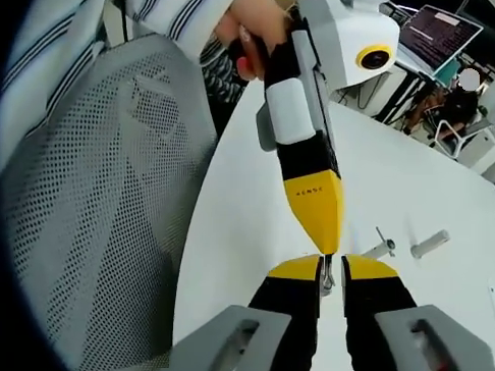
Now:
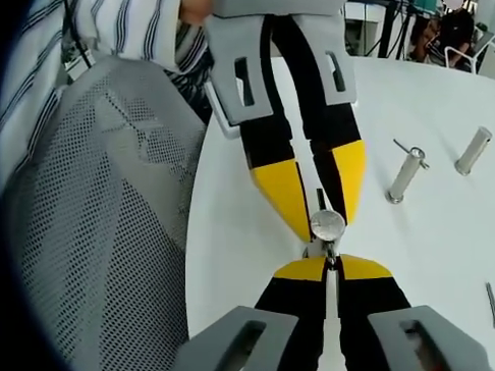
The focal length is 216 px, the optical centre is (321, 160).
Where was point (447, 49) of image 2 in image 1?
[442, 122]
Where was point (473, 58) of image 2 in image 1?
[462, 138]
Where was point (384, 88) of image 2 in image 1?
[378, 158]
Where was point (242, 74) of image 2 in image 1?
moved
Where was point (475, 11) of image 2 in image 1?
[482, 93]
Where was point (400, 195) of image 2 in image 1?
hidden
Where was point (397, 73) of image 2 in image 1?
[393, 146]
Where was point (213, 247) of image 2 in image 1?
[207, 263]
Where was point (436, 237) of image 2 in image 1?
hidden
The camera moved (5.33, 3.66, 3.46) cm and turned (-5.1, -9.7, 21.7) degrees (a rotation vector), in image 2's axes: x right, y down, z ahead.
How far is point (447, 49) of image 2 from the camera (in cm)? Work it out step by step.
Match in image 1: (442, 122)
Lens distortion: too large to triangulate
Depth ≈ 155.2 cm
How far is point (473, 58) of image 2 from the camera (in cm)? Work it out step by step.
Match in image 1: (462, 138)
Lens distortion: too large to triangulate
Depth ≈ 147.4 cm
